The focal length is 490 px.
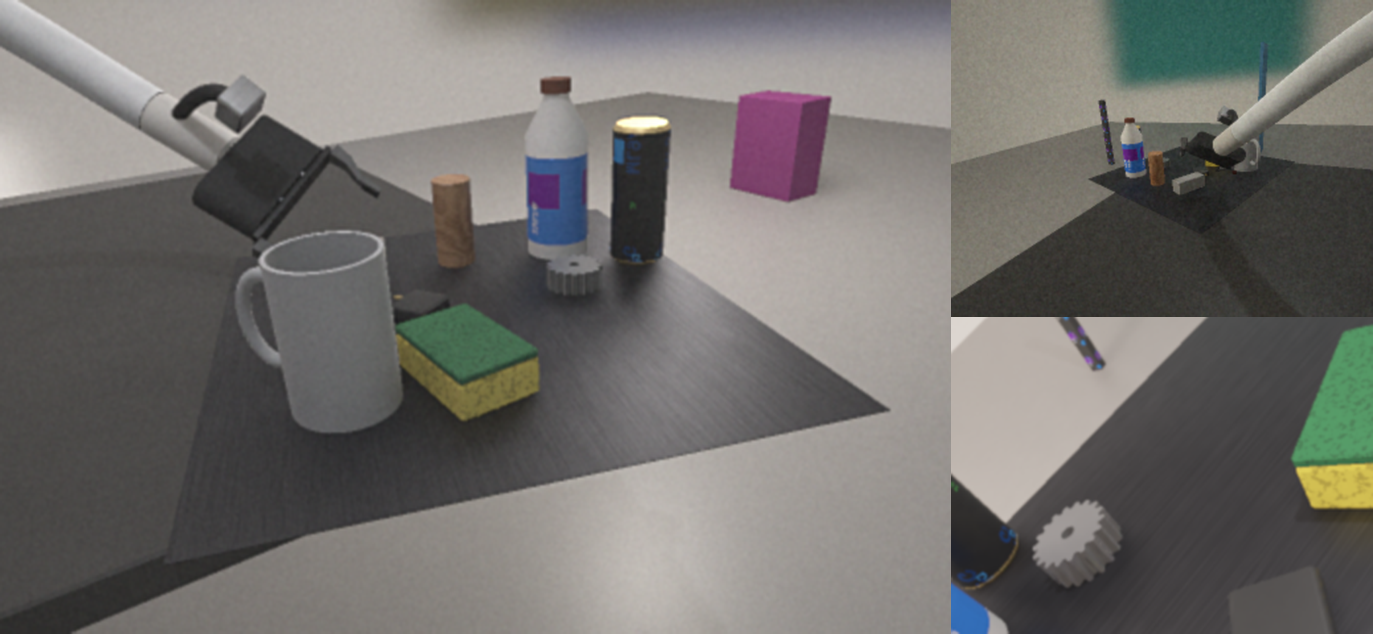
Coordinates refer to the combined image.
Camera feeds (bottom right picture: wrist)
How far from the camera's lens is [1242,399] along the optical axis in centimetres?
34.2

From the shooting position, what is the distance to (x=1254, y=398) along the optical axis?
0.335 metres

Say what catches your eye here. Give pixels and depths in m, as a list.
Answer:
- charger [1284,630]: 0.179 m
- gear [1077,544]: 0.281 m

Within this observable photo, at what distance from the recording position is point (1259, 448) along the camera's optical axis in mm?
294

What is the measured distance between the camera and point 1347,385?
23.7 cm

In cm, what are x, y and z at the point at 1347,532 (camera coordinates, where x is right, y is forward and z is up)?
(8.4, 21.7, -2.5)

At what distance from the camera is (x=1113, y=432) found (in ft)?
1.327

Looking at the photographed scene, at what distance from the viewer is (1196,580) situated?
242mm

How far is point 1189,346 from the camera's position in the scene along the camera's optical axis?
44.6 cm

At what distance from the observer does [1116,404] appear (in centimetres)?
222.2
